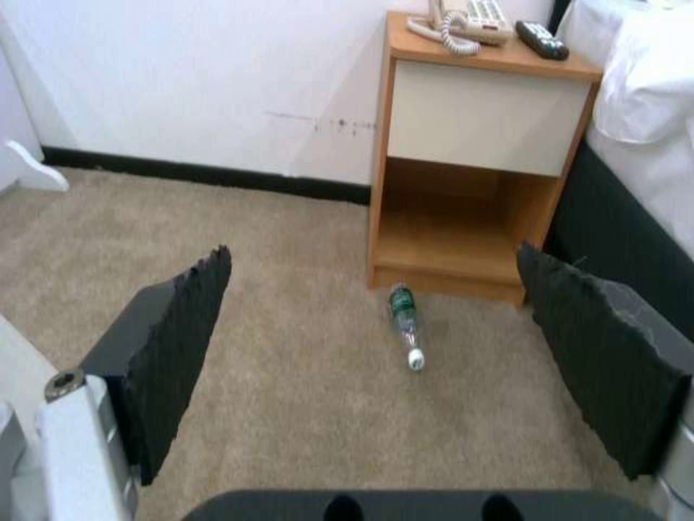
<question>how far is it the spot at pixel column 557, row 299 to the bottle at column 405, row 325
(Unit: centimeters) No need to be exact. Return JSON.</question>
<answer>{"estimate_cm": 70}</answer>
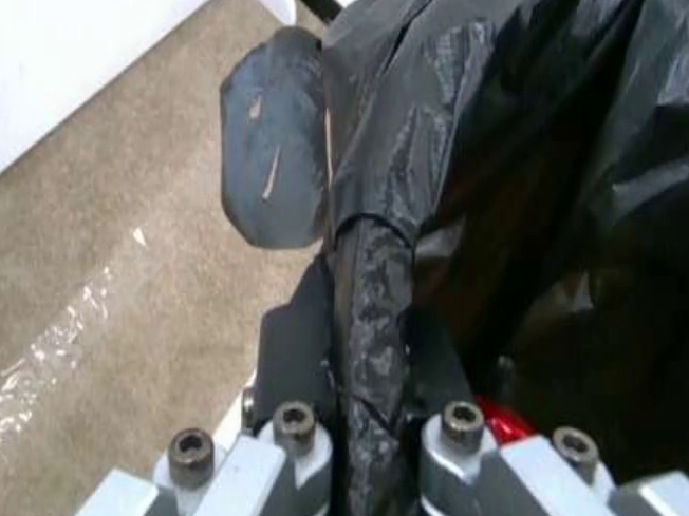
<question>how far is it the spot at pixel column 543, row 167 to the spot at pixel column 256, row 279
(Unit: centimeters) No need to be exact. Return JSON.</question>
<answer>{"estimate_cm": 62}</answer>
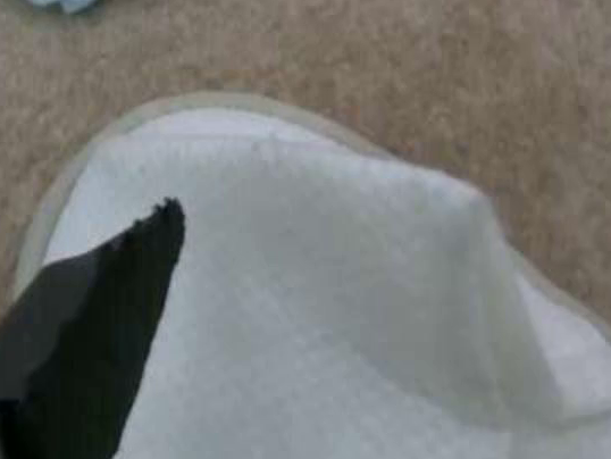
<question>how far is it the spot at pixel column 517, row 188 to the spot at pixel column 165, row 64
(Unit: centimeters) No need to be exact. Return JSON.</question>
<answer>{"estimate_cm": 15}</answer>
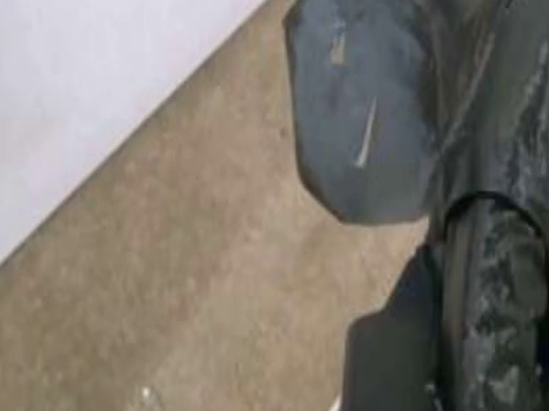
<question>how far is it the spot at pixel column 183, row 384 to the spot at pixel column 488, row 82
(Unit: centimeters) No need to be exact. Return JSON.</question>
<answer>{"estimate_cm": 59}</answer>
